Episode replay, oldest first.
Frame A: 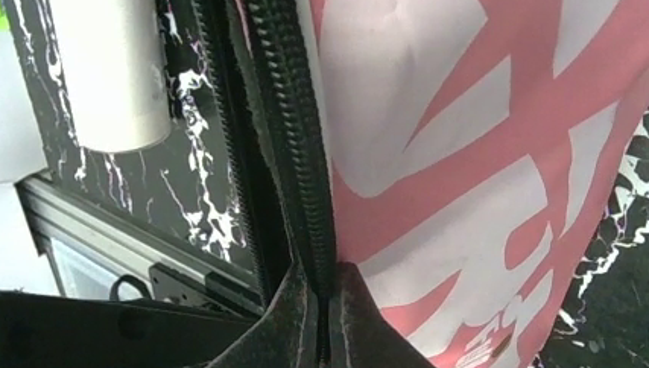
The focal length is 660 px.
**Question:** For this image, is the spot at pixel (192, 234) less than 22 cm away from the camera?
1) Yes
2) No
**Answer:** 2

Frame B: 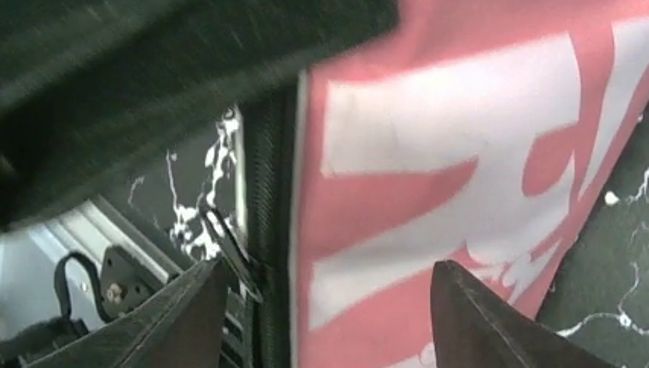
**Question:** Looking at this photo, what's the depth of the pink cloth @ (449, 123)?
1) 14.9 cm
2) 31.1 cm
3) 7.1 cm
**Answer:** 1

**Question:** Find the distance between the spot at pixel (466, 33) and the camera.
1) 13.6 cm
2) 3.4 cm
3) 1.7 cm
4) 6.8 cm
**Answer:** 1

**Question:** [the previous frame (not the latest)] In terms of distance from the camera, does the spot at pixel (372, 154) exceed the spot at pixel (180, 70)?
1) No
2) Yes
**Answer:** 1

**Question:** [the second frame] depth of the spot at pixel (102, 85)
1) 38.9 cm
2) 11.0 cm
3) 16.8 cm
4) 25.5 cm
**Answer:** 2

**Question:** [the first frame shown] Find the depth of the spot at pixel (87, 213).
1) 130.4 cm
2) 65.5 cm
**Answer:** 2

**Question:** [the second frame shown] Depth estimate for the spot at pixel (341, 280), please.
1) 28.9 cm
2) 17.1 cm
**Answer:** 2

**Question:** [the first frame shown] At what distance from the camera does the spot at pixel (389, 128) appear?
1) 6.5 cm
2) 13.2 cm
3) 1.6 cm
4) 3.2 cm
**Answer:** 2

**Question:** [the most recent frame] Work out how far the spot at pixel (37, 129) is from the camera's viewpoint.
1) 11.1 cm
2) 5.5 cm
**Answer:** 1

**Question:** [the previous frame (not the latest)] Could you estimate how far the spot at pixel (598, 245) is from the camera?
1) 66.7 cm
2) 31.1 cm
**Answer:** 2

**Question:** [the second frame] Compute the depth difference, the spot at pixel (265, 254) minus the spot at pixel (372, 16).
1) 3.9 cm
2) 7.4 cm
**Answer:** 1

